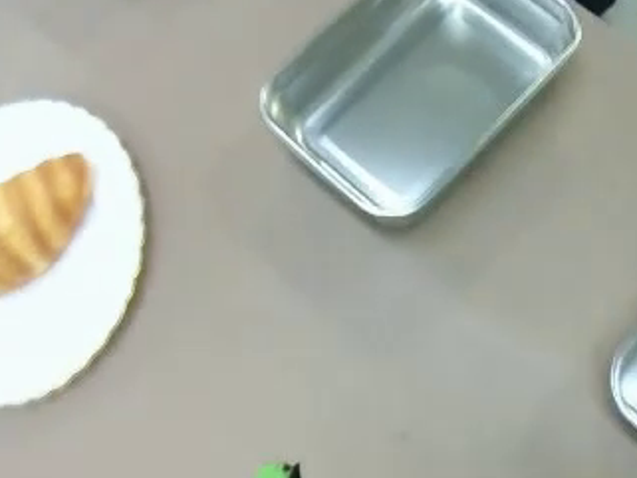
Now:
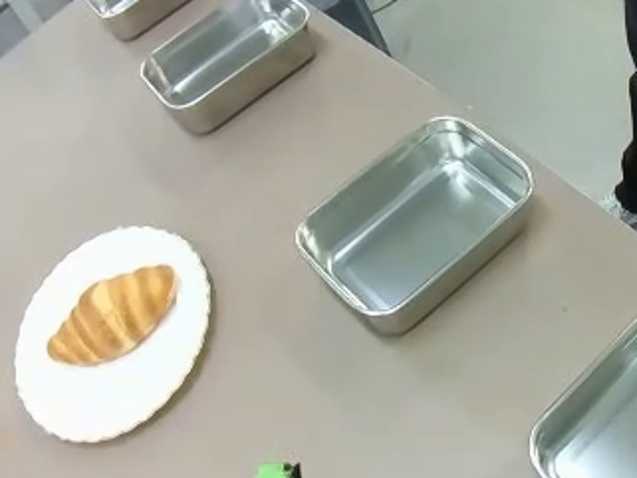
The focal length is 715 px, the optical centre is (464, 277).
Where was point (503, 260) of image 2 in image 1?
[528, 123]
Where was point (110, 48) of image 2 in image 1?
out of view
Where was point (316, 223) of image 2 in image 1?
[284, 83]
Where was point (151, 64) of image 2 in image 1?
out of view
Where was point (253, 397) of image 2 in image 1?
[218, 324]
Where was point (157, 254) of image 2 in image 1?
[62, 141]
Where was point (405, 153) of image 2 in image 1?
out of view
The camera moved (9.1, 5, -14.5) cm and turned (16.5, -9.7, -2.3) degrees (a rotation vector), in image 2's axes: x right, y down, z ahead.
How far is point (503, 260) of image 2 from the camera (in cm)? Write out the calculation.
In image 1: (528, 123)
Lens distortion: small
With the camera's turn undone = (528, 123) rotated by (-16.5, 9.7, 2.3) degrees = (654, 335)
Shift in x = 654 - 503 = 151 px
Pixels from centre = 654 - 464 = 190 px
Depth = (focal length * move right - pixels from centre * move ahead) / shift = (715 * 9.1 - 190 * (-14.5)) / 151 = (6506.5 - (-2755)) / 151 = 9261.5 / 151 = 61.3 cm
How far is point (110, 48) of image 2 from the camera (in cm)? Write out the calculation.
In image 1: out of view, so can't triangulate
Depth ~ 84.8 cm
